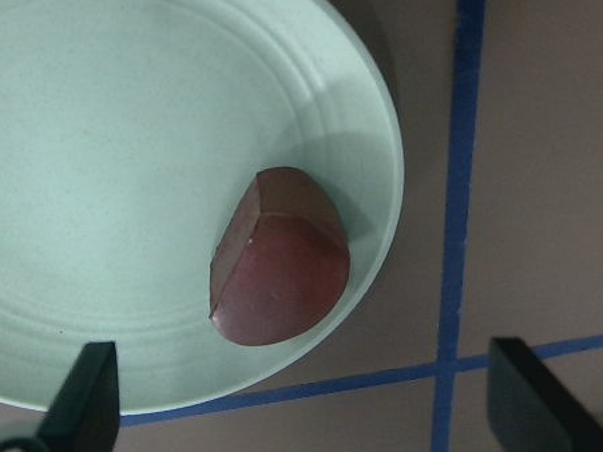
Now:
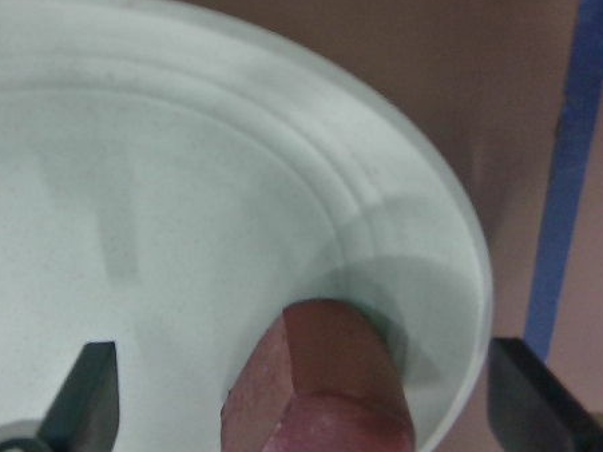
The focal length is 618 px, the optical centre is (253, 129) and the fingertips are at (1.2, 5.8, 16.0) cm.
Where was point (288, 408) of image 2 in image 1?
[257, 225]
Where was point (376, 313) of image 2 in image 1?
[327, 183]
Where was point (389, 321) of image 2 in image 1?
[337, 189]
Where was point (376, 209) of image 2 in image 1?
[323, 93]
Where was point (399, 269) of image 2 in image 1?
[341, 143]
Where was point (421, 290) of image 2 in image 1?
[357, 160]
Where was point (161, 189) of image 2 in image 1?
[169, 73]
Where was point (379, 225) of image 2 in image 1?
[325, 107]
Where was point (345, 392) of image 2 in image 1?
[299, 216]
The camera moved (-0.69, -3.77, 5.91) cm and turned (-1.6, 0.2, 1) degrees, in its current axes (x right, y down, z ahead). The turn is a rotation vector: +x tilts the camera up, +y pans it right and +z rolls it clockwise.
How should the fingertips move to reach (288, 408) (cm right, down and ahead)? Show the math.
Match in image 1: (257, 225)
Lens distortion: small
With the camera's turn undone = (257, 225) rotated by (1.6, -0.2, -1) degrees = (256, 207)
Shift in y = 207 - 408 = -201 px
Pixels from centre = 207 - 129 = 78 px
Depth = (focal length * move down - pixels from centre * move ahead) / shift = (618 * (-3.77) - 78 * 5.91) / (-201) = (-2329.86 - 460.98) / (-201) = -2790.84 / (-201) = 13.9 cm
Right of the camera = (x - centre x) * depth / focal length = (288 - 253) * 13.9 / 618 = 0.8 cm
Down from the camera = (y - centre y) * depth / focal length = (408 - 129) * 13.9 / 618 = 6.3 cm
From the fingertips = (right, down, depth) - fingertips = (0.8, 6.3, 13.9) - (1.2, 5.8, 16.0) = (-0.4, 0.5, -2.1) cm
If I closed now, would that point be between the fingertips? yes
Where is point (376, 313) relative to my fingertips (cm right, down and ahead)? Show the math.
Match in image 1: (327, 183)
Lens distortion: small
With the camera's turn undone = (327, 183) rotated by (1.6, -0.2, -1) degrees = (325, 164)
Shift in y = 164 - 313 = -149 px
Pixels from centre = 164 - 129 = 35 px
Depth = (focal length * move down - pixels from centre * move ahead) / shift = (618 * (-3.77) - 35 * 5.91) / (-149) = (-2329.86 - 206.85) / (-149) = -2536.71 / (-149) = 17.0 cm
Right of the camera = (x - centre x) * depth / focal length = (376 - 253) * 17.0 / 618 = 3.4 cm
Down from the camera = (y - centre y) * depth / focal length = (313 - 129) * 17.0 / 618 = 5.1 cm
From the fingertips = (right, down, depth) - fingertips = (3.4, 5.1, 17.0) - (1.2, 5.8, 16.0) = (2.2, -0.7, 1.0) cm
If I closed now, would that point be between the fingertips? maybe
